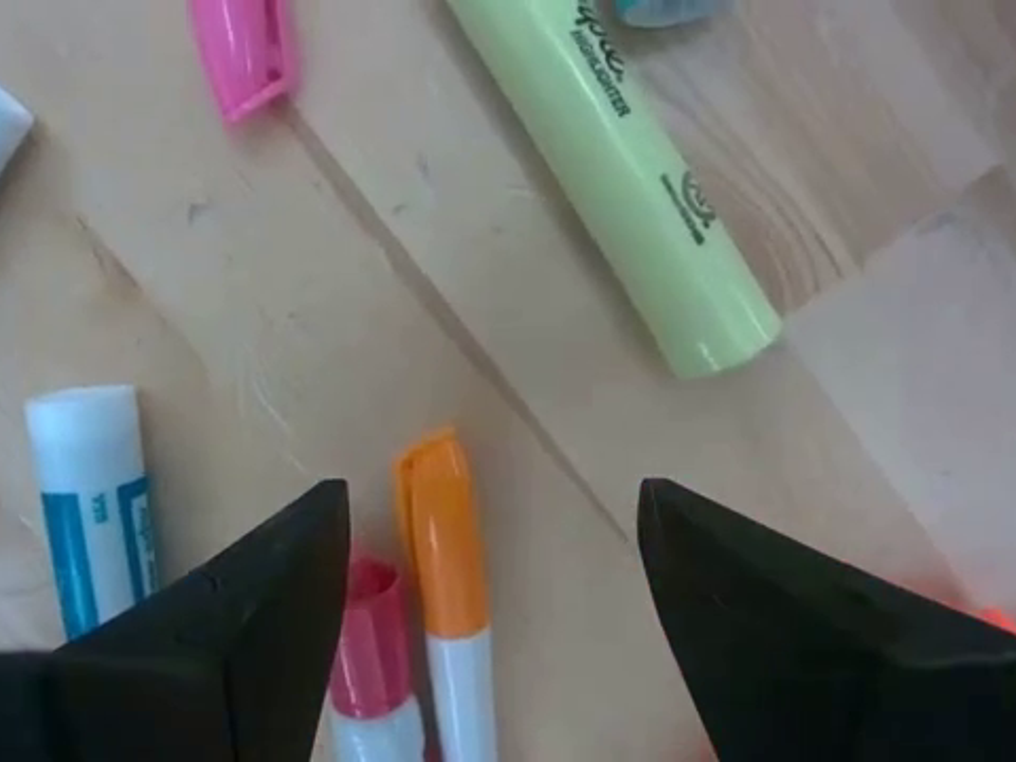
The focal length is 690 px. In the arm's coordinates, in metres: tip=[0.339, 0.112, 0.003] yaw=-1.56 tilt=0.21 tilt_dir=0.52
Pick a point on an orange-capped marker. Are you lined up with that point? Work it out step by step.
Orange-capped marker: at (447, 583)
Where the gripper would land: (495, 465)
Gap right in the image ≈ -0.008 m
Gap up in the image ≈ -0.019 m
Image right, in the arm's axes = (cos(yaw), sin(yaw)) = (cos(-1.56), sin(-1.56)) = (0.011, -1.000)
Image up, in the arm's axes = (-sin(yaw), cos(yaw)) = (1.000, 0.011)
Move = gap right × image right + gap up × image up = -0.008 × (0.011, -1.000) + (-0.019) × (1.000, 0.011) = (-0.019, 0.008) m
New position = tip + move = (0.339, 0.112) + (-0.019, 0.008) = (0.320, 0.120) m
Distance to move = √((-0.019)² + 0.008²) = 0.021 m
Lined up (within 0.02 m)? 0.021 ≥ 0.02, so no
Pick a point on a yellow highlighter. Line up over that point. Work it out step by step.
Yellow highlighter: at (606, 178)
Where the gripper would land: (495, 465)
Gap right in the image ≈ 0.017 m
Gap up in the image ≈ 0.051 m
Image right, in the arm's axes = (cos(yaw), sin(yaw)) = (cos(-1.56), sin(-1.56)) = (0.011, -1.000)
Image up, in the arm's axes = (-sin(yaw), cos(yaw)) = (1.000, 0.011)
Move = gap right × image right + gap up × image up = 0.017 × (0.011, -1.000) + 0.051 × (1.000, 0.011) = (0.051, -0.016) m
New position = tip + move = (0.339, 0.112) + (0.051, -0.016) = (0.390, 0.096) m
Distance to move = √(0.051² + (-0.016)²) = 0.053 m
Lined up already (within 0.02 m)? 0.053 ≥ 0.02, so no
